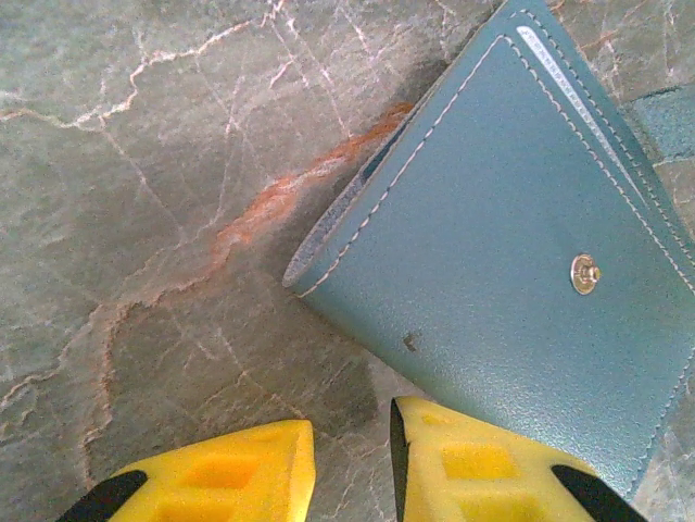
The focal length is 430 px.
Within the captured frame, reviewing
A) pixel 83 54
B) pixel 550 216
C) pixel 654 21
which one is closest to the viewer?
pixel 83 54

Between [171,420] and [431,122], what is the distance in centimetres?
7.5

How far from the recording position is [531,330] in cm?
9.1

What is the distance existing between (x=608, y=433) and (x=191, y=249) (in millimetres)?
106

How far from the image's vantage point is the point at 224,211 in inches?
3.16

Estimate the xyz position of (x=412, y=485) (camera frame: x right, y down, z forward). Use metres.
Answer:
(0.011, 0.034, 0.064)

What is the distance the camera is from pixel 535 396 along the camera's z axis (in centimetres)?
9.3

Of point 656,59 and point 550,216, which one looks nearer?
point 550,216

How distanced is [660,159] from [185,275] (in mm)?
115

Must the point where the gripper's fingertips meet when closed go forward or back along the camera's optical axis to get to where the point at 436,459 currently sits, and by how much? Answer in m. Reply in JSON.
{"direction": "back", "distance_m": 0.027}

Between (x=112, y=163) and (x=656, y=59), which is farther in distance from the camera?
(x=656, y=59)

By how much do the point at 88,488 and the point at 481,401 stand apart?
77 millimetres

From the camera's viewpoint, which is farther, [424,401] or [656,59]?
[656,59]

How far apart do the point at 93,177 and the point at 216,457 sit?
51 millimetres

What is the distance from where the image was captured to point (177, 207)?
7.7 centimetres

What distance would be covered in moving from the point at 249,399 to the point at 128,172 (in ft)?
0.161

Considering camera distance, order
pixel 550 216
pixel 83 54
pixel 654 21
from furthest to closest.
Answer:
pixel 654 21
pixel 550 216
pixel 83 54

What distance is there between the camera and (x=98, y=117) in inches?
2.78

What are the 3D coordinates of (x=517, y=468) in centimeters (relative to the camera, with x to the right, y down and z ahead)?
(2.6, 3.1, 6.3)

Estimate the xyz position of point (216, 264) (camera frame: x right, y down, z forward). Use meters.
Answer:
(-0.024, 0.001, 0.081)

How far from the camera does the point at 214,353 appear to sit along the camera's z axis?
8.3 cm

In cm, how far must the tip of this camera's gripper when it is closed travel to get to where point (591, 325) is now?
6.0

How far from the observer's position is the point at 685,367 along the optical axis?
0.115 metres

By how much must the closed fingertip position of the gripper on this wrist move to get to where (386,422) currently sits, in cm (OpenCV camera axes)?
(0.9, 0.3, 0.7)

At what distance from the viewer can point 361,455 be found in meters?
0.099

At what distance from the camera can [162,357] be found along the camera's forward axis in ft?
0.262

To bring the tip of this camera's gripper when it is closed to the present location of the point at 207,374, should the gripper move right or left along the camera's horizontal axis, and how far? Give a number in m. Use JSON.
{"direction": "left", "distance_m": 0.027}
